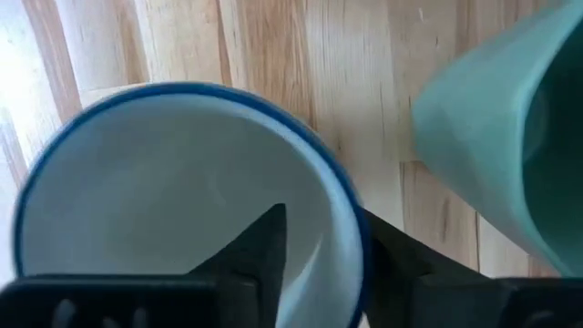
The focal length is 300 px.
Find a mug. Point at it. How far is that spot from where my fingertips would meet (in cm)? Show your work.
Where the fingertips would meet: at (320, 218), depth ~ 11.0 cm
Mug: at (175, 160), depth ~ 13.1 cm
Forward = object depth - fingertip depth = 13.1 - 11.0 = 2.1 cm
Right of the fingertips ~ -6.3 cm
Down from the fingertips ~ -2.2 cm
Distance = sqrt(forward**2 + right**2 + down**2) = sqrt(2.1**2 + (-6.3)**2 + (-2.2)**2) = 7.0 cm
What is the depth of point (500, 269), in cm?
17.4
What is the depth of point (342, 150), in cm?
16.6
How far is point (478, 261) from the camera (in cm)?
17.4
